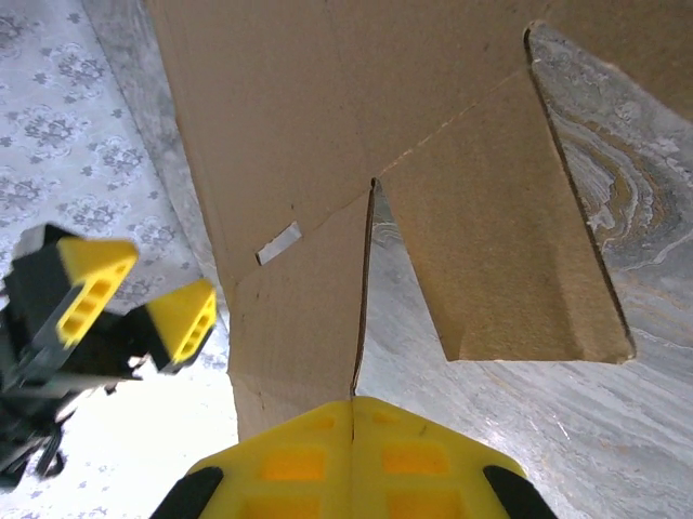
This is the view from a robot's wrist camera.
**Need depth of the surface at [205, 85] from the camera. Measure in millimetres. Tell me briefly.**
From the lens, the surface at [205, 85] is about 329 millimetres away.

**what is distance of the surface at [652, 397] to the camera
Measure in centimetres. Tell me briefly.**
In this image, the depth of the surface at [652, 397] is roughly 16.9 centimetres.

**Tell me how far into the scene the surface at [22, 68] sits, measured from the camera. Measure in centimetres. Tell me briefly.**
Looking through the camera, the surface at [22, 68] is about 49.6 centimetres away.

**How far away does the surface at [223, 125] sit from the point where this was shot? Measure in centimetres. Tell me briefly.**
The distance from the camera to the surface at [223, 125] is 32.6 centimetres.

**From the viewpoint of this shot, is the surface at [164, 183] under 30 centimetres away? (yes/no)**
No.

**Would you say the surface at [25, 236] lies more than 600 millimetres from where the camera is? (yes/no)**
No.

